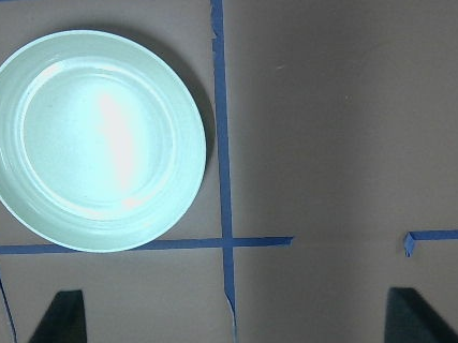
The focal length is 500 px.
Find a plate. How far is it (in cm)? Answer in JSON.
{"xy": [90, 131], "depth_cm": 44.1}
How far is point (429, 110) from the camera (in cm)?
42.4
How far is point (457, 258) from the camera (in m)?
0.472
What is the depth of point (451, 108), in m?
0.423
